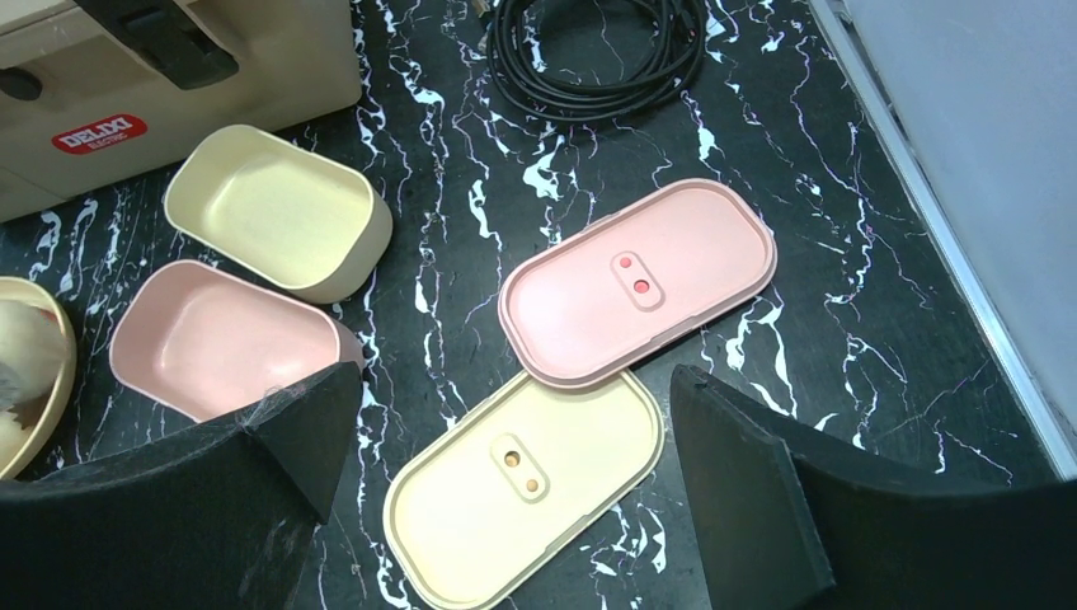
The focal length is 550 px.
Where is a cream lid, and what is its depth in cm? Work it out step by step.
Pixel: (527, 502)
Edges: (405, 573), (637, 380)
Size in the image = √((637 − 405)² + (573 − 380)²) = 302 px
Physical size ≈ 18.7 cm
Depth = focal length × physical size ÷ size in the image = 550 × 18.7 ÷ 302 = 34.1 cm
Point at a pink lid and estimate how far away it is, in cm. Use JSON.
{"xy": [636, 281], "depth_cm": 37.4}
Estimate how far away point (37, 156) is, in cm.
45.8
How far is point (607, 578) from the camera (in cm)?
32.6
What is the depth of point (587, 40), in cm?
46.3
